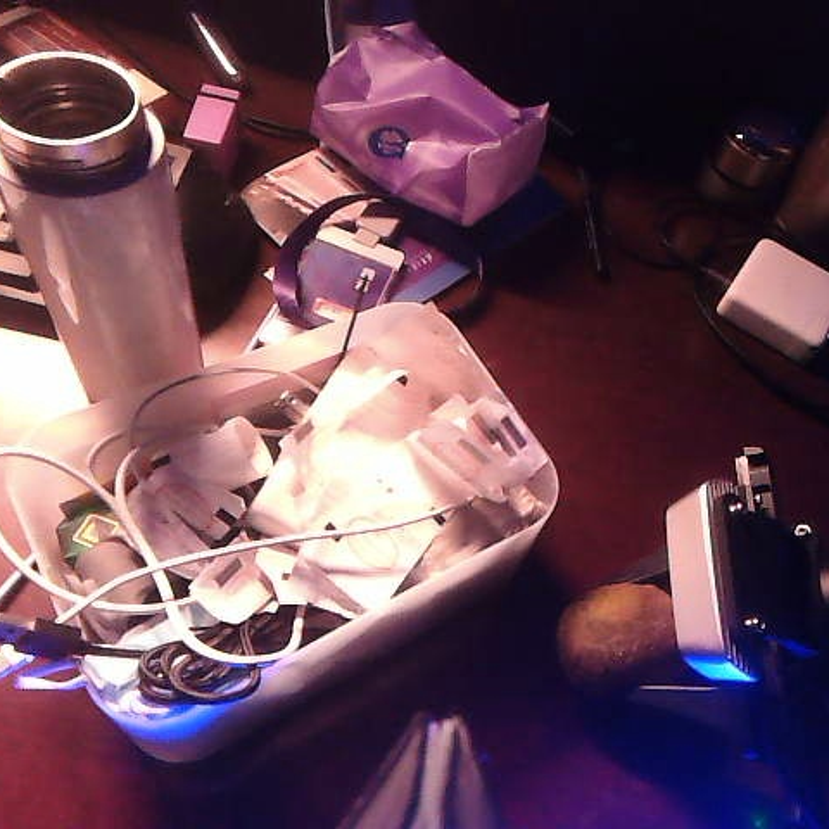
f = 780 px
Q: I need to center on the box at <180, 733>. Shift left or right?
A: Pretty sure it's left.
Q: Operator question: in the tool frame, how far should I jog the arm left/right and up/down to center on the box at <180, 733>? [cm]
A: You'd move 12.7 centimetres left and 18.5 centimetres down.
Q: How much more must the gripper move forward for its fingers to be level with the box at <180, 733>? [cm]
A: That'd be 15.0 centimetres.
